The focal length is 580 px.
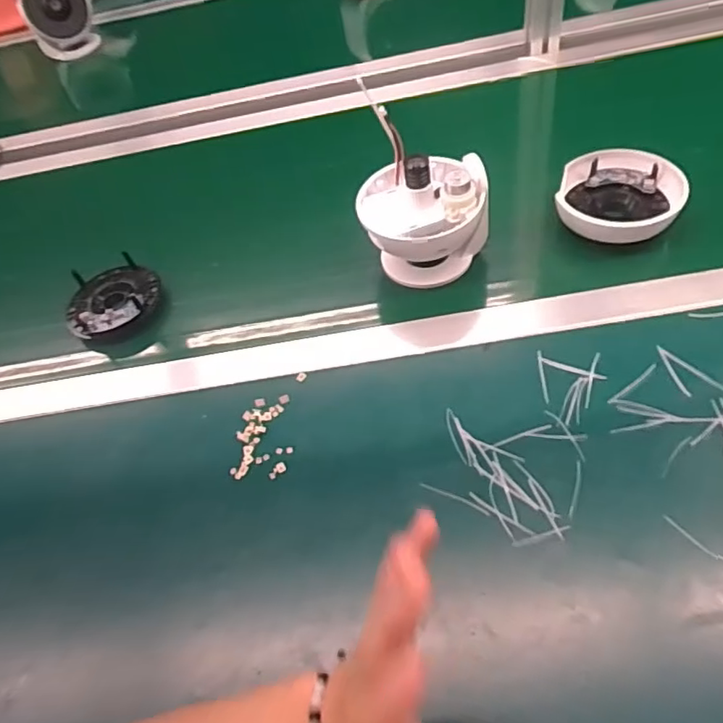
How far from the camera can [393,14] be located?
1.124 m

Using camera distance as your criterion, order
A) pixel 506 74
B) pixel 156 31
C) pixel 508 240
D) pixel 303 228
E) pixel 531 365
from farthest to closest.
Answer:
pixel 156 31 > pixel 508 240 > pixel 506 74 > pixel 303 228 > pixel 531 365

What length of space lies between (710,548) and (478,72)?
2.275ft

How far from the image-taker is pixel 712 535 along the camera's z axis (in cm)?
39.3

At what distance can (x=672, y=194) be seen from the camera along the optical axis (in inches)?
22.08

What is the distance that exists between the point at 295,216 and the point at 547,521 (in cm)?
48.1

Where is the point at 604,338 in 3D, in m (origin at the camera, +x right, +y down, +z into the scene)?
(0.208, -0.019, 0.494)

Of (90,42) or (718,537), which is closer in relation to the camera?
(718,537)

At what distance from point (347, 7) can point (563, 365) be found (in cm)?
91.9

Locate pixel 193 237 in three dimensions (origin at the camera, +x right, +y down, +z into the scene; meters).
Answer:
(-0.197, -0.144, 0.675)

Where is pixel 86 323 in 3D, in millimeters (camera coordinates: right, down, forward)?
(-283, -39, 595)

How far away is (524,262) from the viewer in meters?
1.140

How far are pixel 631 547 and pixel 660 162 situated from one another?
0.384m

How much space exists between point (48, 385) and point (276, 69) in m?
1.210

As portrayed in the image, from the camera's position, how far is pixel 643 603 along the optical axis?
1.243 ft

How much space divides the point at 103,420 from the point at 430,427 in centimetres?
29.8

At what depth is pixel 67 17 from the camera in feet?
3.577

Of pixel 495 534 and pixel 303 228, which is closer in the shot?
pixel 495 534

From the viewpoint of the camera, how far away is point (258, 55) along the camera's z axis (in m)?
1.452

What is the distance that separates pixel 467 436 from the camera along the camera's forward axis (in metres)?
0.465

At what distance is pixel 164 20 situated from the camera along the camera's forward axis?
1.273 metres

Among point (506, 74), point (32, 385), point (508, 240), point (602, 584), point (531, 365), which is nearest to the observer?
point (602, 584)

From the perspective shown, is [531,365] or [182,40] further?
[182,40]
